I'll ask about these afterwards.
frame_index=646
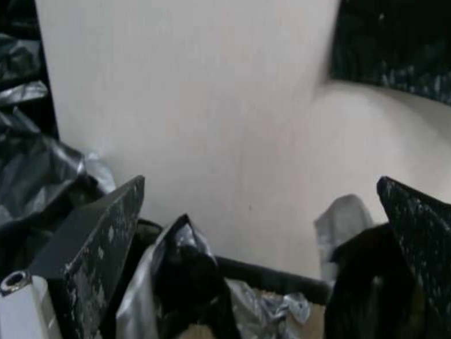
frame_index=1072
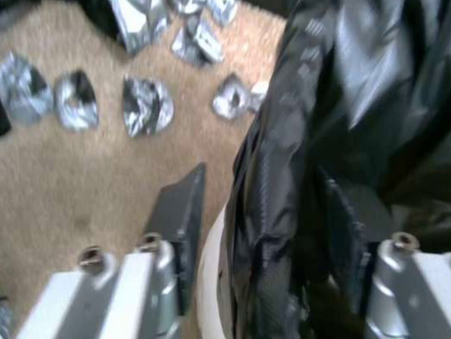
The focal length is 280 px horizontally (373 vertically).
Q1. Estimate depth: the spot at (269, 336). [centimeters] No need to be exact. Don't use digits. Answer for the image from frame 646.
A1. Fifty-six centimetres

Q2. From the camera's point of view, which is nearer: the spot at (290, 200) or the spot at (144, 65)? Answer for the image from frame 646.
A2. The spot at (144, 65)

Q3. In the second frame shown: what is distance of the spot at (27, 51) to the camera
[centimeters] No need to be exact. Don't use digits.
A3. Thirty-five centimetres

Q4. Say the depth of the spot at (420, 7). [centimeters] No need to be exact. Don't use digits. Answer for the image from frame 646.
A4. Thirty-five centimetres

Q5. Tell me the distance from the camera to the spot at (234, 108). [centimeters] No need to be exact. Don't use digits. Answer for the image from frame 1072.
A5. Forty-two centimetres

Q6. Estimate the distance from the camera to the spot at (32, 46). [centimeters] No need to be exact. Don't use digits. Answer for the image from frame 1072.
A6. Thirty-five centimetres

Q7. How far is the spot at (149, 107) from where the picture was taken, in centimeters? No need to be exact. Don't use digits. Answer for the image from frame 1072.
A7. Thirty-eight centimetres

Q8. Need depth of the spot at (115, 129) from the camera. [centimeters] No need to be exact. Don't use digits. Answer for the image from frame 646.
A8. Fifty-one centimetres

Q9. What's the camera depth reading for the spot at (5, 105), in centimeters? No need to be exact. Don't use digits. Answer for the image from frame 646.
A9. Forty-five centimetres

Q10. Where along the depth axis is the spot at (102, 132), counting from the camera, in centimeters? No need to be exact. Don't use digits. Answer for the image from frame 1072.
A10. Thirty-five centimetres

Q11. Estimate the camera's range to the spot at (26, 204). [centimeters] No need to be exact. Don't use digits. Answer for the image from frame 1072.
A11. Thirty-one centimetres

